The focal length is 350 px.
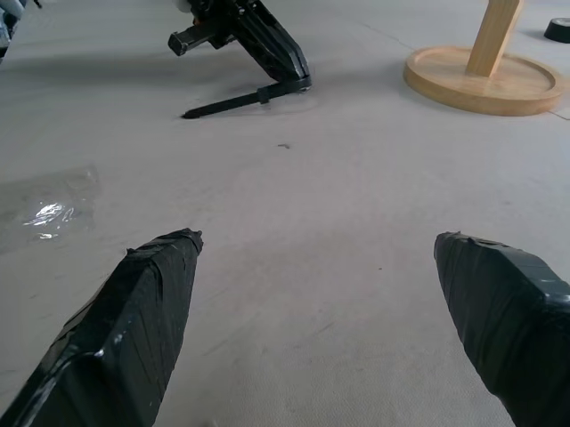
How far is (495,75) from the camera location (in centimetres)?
29.4

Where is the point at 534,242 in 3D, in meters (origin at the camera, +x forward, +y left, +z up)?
(0.164, -0.121, -0.014)

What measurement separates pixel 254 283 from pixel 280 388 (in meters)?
0.04

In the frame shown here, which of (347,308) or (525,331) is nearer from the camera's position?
(525,331)

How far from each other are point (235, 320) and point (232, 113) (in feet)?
0.55

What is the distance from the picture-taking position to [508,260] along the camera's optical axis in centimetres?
7.4

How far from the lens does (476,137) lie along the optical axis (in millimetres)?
238

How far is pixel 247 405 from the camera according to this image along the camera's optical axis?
11.0 centimetres

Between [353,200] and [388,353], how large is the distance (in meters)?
0.08

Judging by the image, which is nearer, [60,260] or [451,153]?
[60,260]

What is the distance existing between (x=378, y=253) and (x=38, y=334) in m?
0.14

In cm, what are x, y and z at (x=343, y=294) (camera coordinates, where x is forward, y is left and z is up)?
(14.2, -2.6, -3.3)

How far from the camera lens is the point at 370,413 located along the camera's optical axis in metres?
0.11

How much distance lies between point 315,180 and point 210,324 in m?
0.10

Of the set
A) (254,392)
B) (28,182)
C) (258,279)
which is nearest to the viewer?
(254,392)

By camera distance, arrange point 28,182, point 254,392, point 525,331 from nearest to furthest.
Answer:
1. point 525,331
2. point 254,392
3. point 28,182

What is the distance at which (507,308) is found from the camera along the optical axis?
0.226ft

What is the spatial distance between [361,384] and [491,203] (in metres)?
0.13

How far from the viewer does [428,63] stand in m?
0.31

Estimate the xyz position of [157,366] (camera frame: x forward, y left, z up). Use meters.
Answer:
(0.071, 0.025, -0.031)

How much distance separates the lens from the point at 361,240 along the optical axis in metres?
0.16

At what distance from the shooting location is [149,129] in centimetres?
23.6

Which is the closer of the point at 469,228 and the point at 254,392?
the point at 254,392
